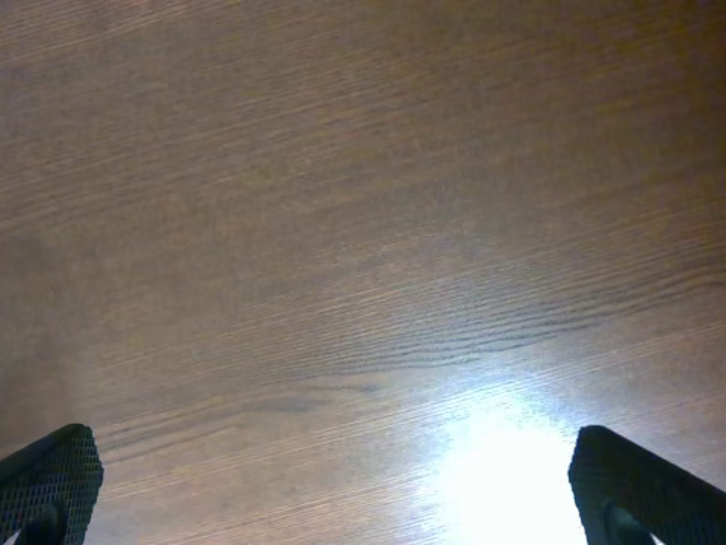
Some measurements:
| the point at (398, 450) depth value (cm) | 36 |
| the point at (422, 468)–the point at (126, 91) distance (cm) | 34 |
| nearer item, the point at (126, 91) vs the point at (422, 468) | point at (126, 91) |
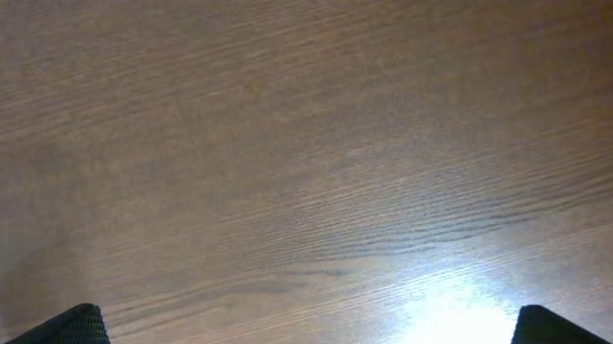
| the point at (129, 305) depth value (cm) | 35 |
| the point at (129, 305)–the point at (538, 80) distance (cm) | 38 |
